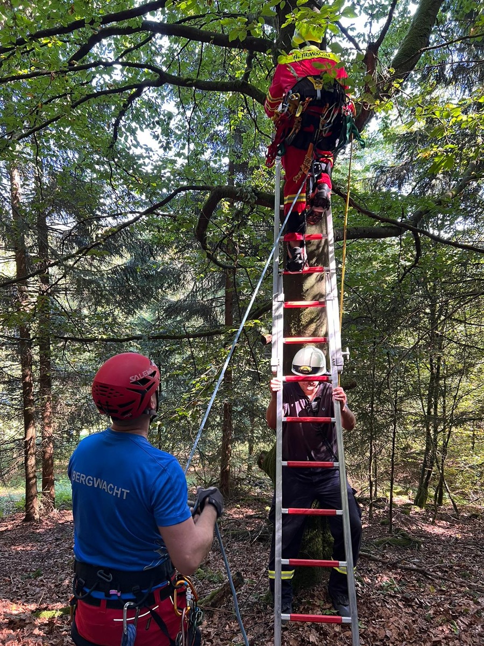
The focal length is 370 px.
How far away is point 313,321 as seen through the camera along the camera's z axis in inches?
149

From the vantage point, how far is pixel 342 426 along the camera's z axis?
320cm

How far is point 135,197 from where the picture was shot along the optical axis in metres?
8.82

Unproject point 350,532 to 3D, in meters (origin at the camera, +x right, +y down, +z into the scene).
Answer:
(0.82, 1.57, 2.82)

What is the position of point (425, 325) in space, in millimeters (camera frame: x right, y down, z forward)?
(3210, 52, 6562)

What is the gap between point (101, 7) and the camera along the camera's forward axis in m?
5.18

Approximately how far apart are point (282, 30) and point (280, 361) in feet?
11.9

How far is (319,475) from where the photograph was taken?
3.21 m

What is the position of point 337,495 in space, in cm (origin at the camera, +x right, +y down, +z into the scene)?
(81, 145, 315)

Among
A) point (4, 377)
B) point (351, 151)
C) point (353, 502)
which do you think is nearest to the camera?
point (353, 502)

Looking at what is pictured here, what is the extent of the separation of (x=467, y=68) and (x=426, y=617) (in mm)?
9058

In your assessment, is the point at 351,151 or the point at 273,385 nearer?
the point at 273,385

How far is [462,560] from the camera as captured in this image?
5.34m

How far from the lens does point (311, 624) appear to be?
3.37 m

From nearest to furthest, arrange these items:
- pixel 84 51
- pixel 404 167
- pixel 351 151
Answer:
pixel 351 151, pixel 84 51, pixel 404 167

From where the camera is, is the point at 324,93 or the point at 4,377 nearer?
the point at 324,93

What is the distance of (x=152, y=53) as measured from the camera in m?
6.77

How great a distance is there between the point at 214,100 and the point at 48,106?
376cm

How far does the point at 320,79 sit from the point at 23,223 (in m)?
7.01

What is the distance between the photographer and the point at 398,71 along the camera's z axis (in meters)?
4.70

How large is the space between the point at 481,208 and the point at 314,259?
18.7 feet

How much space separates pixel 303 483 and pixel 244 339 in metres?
3.19

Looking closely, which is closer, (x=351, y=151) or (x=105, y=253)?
(x=351, y=151)
